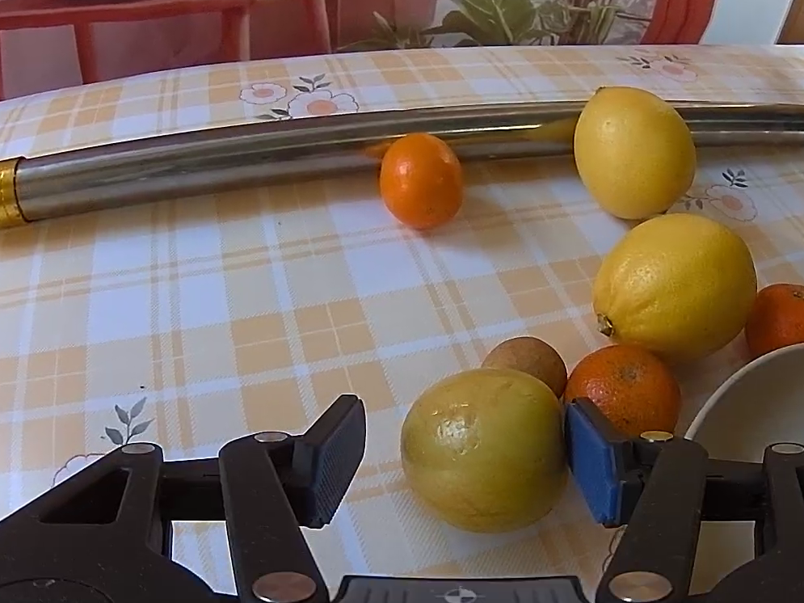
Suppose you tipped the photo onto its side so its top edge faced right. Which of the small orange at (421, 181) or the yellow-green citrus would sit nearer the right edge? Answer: the small orange
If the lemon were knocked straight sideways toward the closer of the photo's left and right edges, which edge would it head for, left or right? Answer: right
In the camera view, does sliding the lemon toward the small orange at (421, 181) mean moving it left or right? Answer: left
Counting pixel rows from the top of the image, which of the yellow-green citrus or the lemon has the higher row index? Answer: the yellow-green citrus
